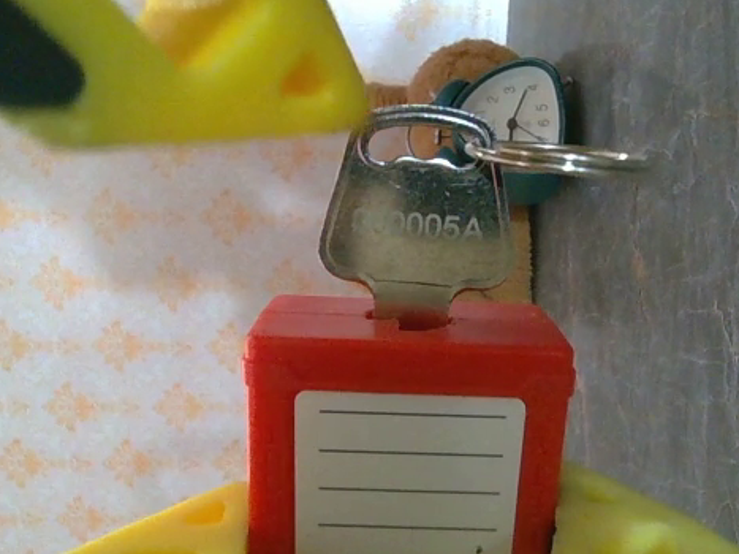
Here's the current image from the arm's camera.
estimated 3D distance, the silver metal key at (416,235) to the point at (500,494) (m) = 0.03
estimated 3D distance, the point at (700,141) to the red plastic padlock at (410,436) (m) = 0.25
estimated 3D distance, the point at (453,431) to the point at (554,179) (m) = 0.37
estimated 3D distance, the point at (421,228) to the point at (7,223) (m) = 0.70
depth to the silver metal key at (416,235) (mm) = 76
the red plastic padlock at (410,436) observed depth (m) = 0.07
